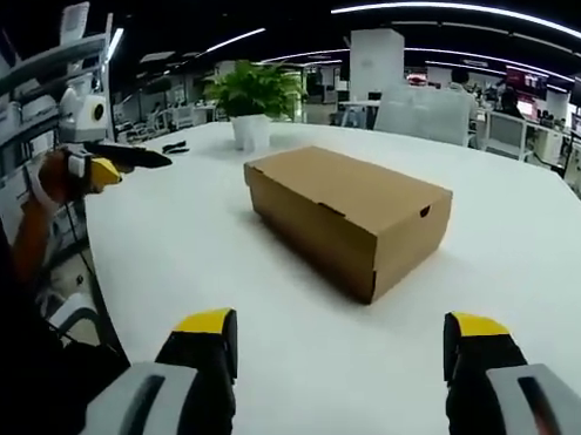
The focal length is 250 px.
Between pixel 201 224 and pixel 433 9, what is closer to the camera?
pixel 201 224

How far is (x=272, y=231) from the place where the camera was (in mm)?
396

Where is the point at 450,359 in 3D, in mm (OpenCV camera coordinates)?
(61, 60, 73)

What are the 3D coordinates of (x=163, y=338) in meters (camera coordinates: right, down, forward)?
(-0.146, 0.133, 0.225)

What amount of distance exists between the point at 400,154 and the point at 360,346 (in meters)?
0.677

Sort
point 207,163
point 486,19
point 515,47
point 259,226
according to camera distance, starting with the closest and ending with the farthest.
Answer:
point 259,226 → point 207,163 → point 486,19 → point 515,47

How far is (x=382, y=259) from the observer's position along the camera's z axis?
22.0 cm

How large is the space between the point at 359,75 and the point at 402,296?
18.636 feet

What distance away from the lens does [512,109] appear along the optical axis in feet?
5.335

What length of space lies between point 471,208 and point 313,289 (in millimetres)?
363

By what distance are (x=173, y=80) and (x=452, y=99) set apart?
6.183 metres

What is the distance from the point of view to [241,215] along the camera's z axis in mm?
451

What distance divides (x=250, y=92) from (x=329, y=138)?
1.208ft

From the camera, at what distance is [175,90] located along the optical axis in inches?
199.52

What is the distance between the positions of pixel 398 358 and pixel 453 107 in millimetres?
1138

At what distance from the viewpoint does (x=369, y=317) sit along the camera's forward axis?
0.235m

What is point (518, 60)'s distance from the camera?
2853 millimetres

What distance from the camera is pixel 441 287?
0.817ft

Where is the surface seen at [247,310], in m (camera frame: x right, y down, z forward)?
(-0.051, 0.103, 0.262)

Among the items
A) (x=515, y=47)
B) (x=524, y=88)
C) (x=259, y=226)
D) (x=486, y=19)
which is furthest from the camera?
(x=515, y=47)

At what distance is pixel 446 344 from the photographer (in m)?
0.083

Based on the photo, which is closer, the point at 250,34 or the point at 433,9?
the point at 433,9
